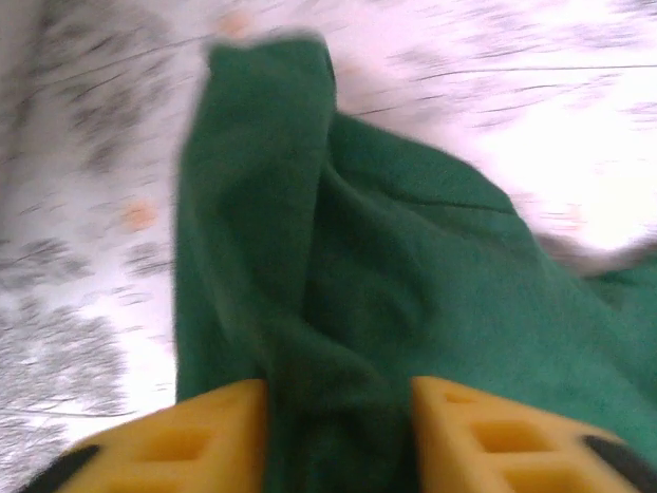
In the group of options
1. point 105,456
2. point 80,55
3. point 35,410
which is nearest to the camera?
point 105,456

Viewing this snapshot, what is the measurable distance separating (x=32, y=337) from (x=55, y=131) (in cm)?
10.1

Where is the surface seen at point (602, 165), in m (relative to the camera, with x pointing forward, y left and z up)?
(0.209, -0.142, 0.042)

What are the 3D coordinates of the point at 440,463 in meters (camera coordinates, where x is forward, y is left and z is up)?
(0.070, -0.019, -0.038)

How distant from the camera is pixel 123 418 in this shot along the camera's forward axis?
0.19 m

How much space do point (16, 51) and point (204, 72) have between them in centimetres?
8.8

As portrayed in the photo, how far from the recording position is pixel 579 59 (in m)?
0.22

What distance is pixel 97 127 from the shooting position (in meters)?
0.20

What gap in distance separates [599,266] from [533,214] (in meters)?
0.04

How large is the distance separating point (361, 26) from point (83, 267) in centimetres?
18.5

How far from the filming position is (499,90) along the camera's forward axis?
212 mm

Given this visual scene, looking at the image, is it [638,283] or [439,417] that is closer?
[439,417]

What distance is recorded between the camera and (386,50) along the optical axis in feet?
0.70

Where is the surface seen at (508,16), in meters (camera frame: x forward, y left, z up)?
(0.218, -0.097, 0.124)

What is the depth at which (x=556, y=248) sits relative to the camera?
8.01 inches

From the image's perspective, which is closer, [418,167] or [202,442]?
[202,442]

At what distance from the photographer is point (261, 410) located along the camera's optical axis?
0.09m

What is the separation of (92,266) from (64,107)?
0.08 metres

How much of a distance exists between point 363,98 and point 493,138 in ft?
0.23

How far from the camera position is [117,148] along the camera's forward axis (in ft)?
0.67

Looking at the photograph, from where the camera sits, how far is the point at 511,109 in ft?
0.69

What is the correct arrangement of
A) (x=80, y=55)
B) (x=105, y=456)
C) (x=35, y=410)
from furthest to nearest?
(x=80, y=55) → (x=35, y=410) → (x=105, y=456)

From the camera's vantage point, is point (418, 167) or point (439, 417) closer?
point (439, 417)
